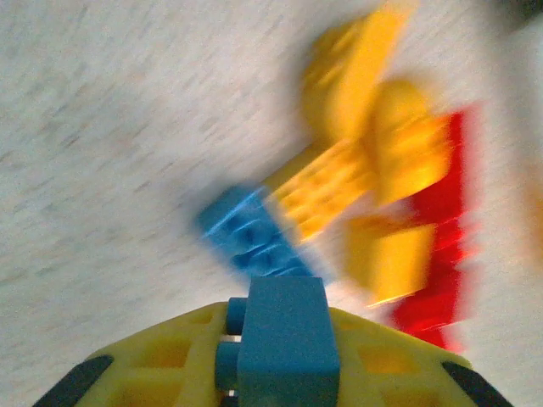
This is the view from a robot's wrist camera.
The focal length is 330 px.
Where in the image do you see a blue brick, and how far from the camera (in cm)? Answer can't see it if you can't see it.
=> (284,343), 6.5 cm
